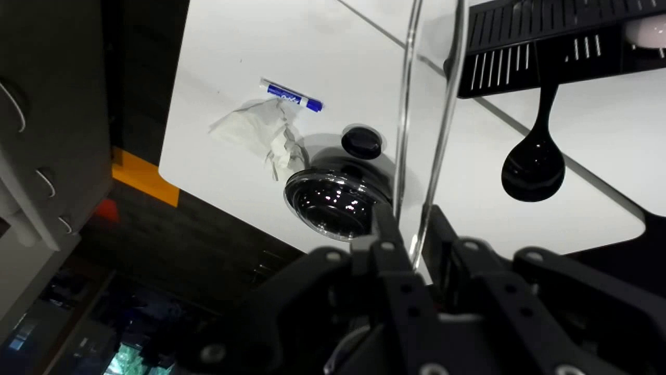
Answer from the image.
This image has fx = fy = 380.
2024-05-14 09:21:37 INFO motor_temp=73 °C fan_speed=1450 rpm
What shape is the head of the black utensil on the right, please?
The head of the black utensil is round.
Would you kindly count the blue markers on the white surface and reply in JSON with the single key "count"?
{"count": 1}
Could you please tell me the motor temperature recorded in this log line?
The recorded motor temperature is 73 °C.
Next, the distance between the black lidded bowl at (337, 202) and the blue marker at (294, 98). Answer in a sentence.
The distance of the black lidded bowl at (337, 202) from the blue marker at (294, 98) is about 8.6 inches.
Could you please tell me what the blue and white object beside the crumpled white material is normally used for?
It is a marker, which is normally used for writing or drawing.
